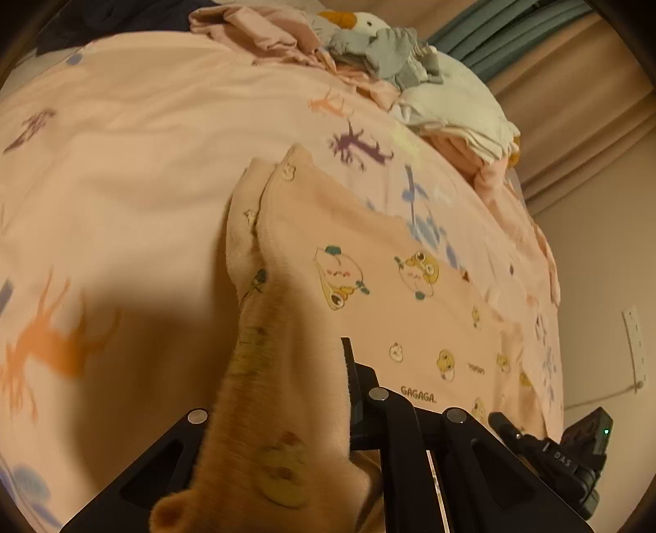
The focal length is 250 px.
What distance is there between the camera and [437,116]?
1.258 feet

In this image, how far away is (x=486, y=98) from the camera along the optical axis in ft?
1.903

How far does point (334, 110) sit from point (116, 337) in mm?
343

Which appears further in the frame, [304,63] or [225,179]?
[304,63]

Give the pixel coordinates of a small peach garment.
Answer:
(381,262)

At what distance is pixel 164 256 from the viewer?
0.347ft

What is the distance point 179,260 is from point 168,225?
21 mm

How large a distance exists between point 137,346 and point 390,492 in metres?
0.106

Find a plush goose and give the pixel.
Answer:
[352, 19]

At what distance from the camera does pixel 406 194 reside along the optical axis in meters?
0.289

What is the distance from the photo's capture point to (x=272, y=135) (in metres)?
0.195

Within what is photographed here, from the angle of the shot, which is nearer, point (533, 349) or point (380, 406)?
point (380, 406)

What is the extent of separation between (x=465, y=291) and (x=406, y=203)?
119 millimetres

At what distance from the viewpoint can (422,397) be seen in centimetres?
15.5

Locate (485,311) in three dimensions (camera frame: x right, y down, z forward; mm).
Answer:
(196, 53, 267)

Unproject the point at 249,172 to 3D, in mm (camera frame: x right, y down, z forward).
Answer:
(-53, -64, 158)

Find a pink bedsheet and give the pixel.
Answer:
(121, 172)

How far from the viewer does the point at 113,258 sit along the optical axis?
89 millimetres

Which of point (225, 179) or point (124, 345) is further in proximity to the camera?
point (225, 179)

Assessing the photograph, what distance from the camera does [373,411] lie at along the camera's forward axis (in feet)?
0.227
